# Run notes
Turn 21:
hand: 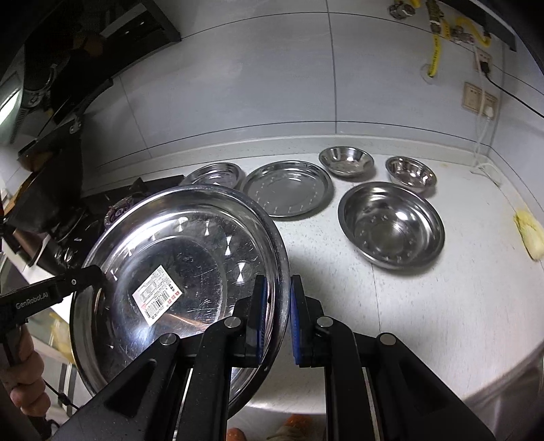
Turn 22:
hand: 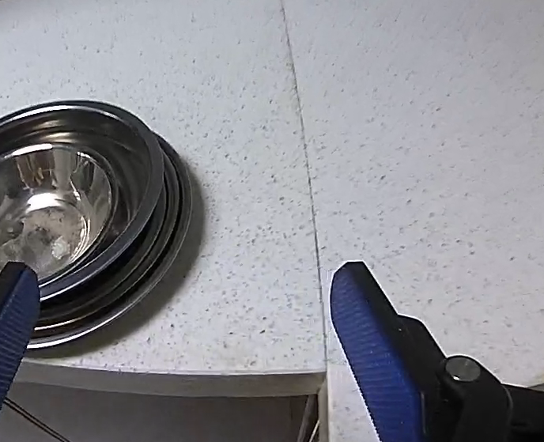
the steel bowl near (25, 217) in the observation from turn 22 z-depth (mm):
296
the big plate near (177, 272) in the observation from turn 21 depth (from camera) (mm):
153
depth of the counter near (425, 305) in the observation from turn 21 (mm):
225
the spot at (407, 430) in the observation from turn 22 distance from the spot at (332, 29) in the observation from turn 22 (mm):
444
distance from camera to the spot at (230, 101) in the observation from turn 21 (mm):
452
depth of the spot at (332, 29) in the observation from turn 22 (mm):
460
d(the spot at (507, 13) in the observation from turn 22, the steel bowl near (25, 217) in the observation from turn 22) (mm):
525
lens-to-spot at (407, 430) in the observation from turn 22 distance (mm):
79
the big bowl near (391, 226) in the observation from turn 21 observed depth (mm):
329
